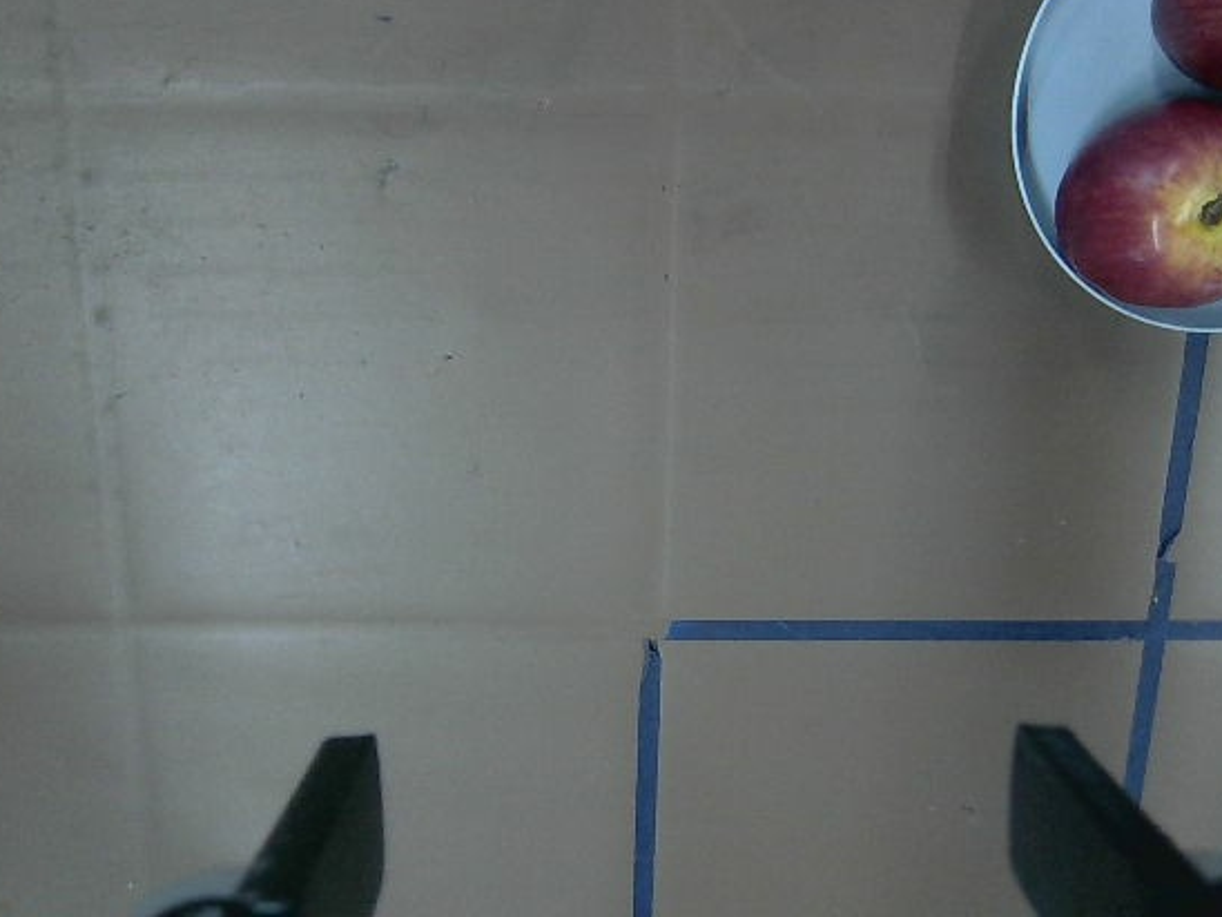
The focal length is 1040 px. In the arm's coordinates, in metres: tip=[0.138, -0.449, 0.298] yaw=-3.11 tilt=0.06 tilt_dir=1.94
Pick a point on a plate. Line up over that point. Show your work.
Plate: at (1091, 59)
Going straight down, the gripper lands at: (632, 410)
Offset right in the image ≈ 0.190 m
Offset up in the image ≈ 0.143 m
Image right, in the arm's axes = (cos(yaw), sin(yaw)) = (cos(-3.11), sin(-3.11)) = (-1.000, -0.032)
Image up, in the arm's axes = (-sin(yaw), cos(yaw)) = (0.032, -1.000)
Move = offset right · image right + offset up · image up = 0.190 · (-1.000, -0.032) + 0.143 · (0.032, -1.000) = (-0.185, -0.149) m
Target = tip + move = (0.138, -0.449) + (-0.185, -0.149) = (-0.047, -0.598) m
Distance to move = √((-0.185)² + (-0.149)²) = 0.238 m
Lined up before moving (within 0.02 m)? 0.238 ≥ 0.02, so no
